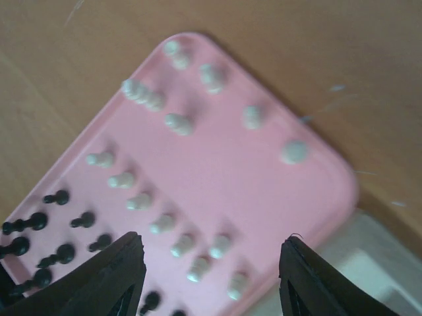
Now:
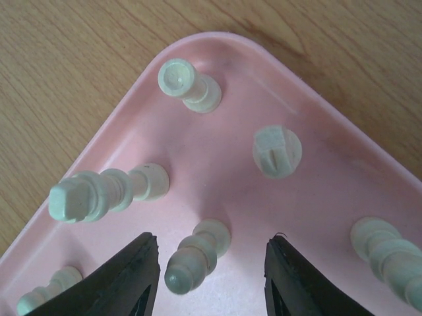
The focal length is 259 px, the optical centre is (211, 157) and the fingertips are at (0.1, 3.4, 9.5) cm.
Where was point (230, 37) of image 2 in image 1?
[193, 35]
